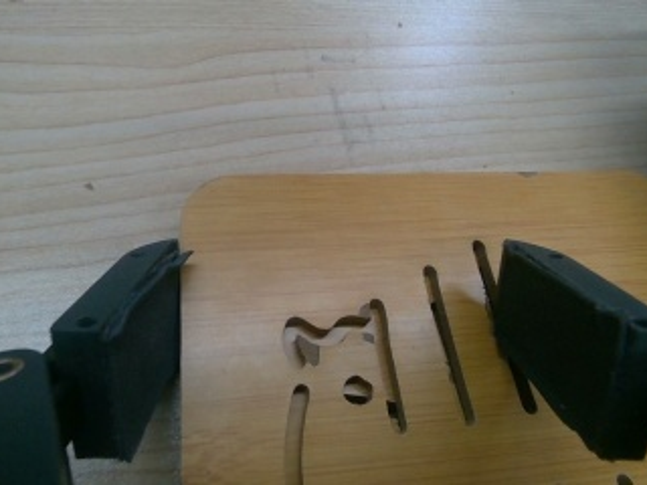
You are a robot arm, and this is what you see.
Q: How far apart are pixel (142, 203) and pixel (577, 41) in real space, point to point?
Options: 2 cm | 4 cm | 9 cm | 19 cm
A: 19 cm
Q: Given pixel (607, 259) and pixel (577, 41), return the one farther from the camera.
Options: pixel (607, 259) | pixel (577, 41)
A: pixel (577, 41)
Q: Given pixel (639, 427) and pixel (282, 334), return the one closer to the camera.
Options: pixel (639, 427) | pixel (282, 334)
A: pixel (639, 427)
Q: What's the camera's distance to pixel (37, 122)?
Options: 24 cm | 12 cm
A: 12 cm
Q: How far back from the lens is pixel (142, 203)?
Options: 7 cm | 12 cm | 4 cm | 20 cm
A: 12 cm
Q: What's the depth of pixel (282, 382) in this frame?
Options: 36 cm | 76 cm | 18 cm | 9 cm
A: 9 cm
